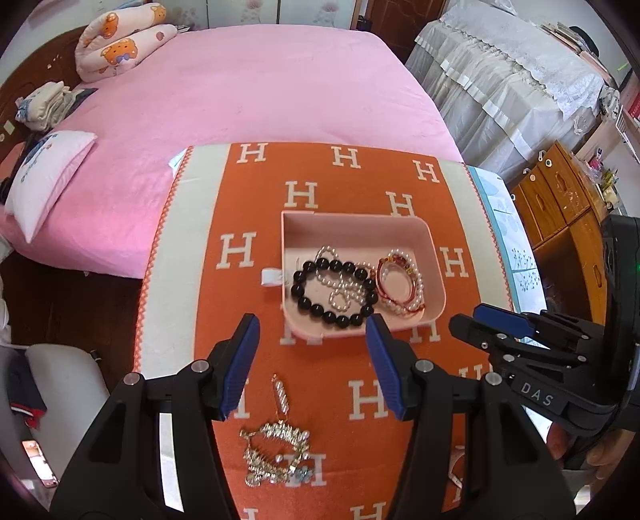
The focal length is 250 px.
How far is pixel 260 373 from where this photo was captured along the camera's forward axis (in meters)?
0.231

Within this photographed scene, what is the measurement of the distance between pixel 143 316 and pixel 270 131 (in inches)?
20.54

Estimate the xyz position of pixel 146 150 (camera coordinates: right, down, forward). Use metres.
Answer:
(-0.458, -0.277, 0.515)

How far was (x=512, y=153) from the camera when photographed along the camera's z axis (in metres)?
0.851

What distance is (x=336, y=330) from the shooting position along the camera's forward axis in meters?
0.257

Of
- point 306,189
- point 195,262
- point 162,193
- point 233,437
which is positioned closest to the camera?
point 233,437

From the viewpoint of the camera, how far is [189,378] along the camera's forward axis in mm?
68

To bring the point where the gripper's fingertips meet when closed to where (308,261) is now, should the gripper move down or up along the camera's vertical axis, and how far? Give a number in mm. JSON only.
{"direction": "up", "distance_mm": 24}

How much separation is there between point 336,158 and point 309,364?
0.302 m

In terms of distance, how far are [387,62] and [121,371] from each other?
6.155ft

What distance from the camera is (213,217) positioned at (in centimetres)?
30.4

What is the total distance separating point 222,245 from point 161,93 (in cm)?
83.2

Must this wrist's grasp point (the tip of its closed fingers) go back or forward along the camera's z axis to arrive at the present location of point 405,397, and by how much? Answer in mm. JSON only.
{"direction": "back", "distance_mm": 67}

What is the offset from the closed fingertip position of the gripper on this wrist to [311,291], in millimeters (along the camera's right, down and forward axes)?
(-3, 9, 144)

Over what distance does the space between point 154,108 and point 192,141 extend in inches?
12.24

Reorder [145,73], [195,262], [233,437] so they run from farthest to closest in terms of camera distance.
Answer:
1. [145,73]
2. [195,262]
3. [233,437]

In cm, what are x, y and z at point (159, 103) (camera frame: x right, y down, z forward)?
(-54.1, -52.0, 61.8)

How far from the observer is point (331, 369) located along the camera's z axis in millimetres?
240

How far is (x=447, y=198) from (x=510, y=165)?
1.042 m

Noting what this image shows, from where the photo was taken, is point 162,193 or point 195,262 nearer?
point 195,262

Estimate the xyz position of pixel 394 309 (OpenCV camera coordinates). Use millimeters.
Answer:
(93, 66, 270)

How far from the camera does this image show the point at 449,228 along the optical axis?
33.9 centimetres

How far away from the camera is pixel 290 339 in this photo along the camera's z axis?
251mm

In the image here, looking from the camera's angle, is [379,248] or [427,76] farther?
[427,76]

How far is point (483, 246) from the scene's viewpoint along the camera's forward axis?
0.334 metres

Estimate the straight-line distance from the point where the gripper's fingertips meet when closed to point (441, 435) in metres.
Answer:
0.094

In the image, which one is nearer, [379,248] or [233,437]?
[233,437]
